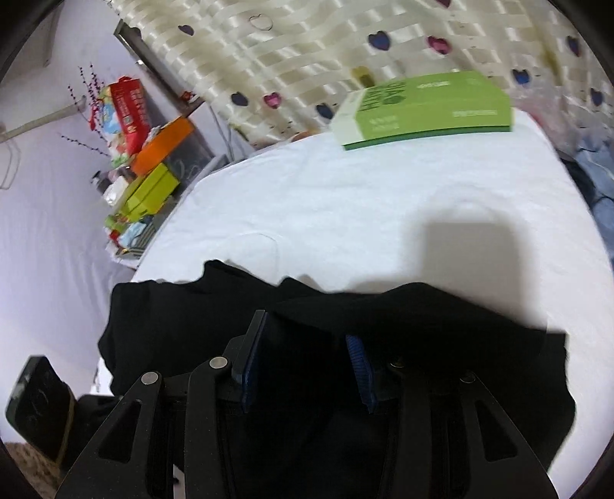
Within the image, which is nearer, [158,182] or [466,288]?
[466,288]

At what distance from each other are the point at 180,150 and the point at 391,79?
2.216ft

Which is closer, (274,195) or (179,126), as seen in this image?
(274,195)

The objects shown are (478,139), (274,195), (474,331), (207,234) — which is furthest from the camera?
(207,234)

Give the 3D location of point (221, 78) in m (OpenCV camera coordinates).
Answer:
(-0.192, -0.407, 0.400)

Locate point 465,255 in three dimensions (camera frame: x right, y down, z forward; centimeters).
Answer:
(11.1, -0.1, 13.6)

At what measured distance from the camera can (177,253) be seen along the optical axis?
37.5 centimetres

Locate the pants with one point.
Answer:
[422, 326]

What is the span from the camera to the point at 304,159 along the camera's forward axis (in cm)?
33.9

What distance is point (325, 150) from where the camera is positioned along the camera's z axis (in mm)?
325

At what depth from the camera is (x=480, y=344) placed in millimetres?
85

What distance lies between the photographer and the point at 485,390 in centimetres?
5.2

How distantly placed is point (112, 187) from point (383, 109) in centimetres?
78.5

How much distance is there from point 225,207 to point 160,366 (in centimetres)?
26.8

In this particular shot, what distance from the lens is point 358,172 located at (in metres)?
0.252

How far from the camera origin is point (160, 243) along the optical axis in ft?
1.533

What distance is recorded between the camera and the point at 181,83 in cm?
60.1

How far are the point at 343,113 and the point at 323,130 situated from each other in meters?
0.125
